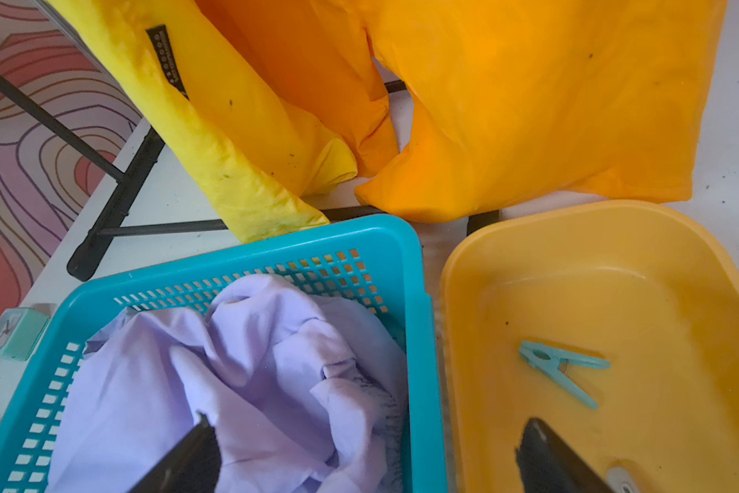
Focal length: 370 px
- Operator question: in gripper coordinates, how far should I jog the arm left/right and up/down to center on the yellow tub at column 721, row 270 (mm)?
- right by 200 millimeters and down by 28 millimeters
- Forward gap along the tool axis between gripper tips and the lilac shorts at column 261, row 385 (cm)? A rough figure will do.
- 12 centimeters
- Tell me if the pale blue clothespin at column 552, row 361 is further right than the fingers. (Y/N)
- Y
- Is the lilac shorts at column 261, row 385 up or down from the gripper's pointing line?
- down
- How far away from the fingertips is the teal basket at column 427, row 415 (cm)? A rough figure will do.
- 11 centimeters
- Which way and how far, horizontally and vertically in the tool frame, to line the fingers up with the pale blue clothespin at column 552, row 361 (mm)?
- right by 127 millimeters and down by 110 millimeters
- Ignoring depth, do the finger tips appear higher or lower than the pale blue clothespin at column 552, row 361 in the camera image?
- lower
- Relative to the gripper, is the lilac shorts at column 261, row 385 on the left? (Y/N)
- Y
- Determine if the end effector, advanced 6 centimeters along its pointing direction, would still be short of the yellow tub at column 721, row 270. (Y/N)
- Y
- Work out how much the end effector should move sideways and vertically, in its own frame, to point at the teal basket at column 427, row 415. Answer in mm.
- right by 28 millimeters and down by 78 millimeters
